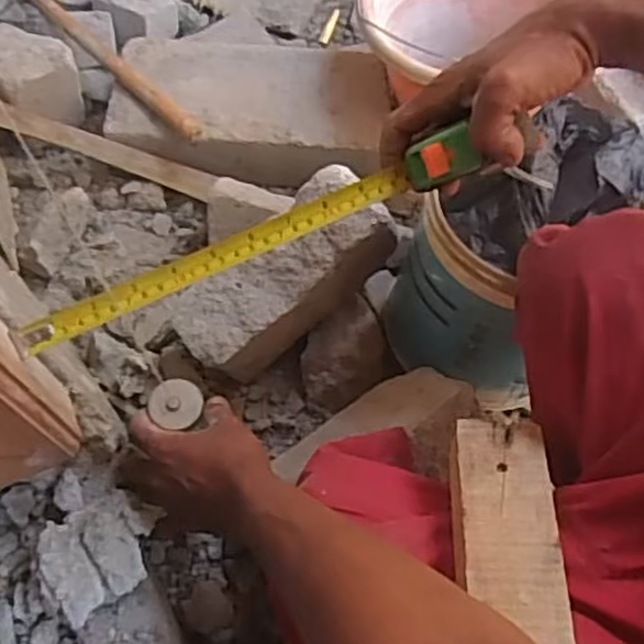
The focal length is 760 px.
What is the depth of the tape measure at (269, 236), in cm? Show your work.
Edge pixels: (25, 337), (474, 143)
Physical size ≈ 29.1 cm
Apparent size = √((474 - 25)² + (337 - 143)²) = 489 px
Distance from the camera = focal length · physical size / apparent size = 760 · 29.1 / 489 = 45.2 cm
